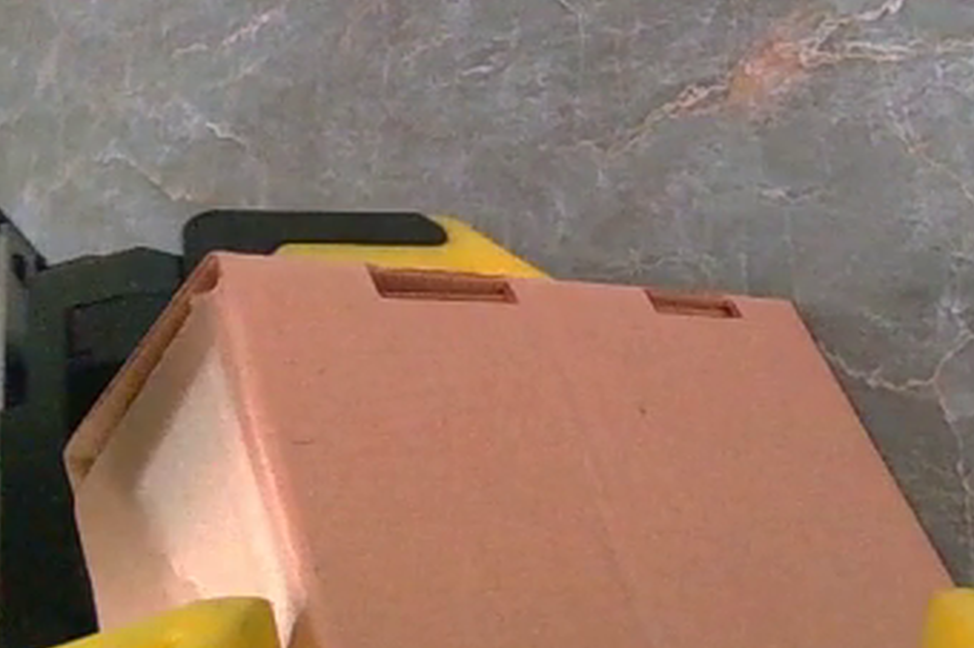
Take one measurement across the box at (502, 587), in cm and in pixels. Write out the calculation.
True size ≈ 10.3 cm
Edge pixels: (95, 587), (941, 587)
Size in pixels = 941 - 95 = 846 px
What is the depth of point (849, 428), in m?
0.16
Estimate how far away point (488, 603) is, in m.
0.10
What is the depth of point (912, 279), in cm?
16.7
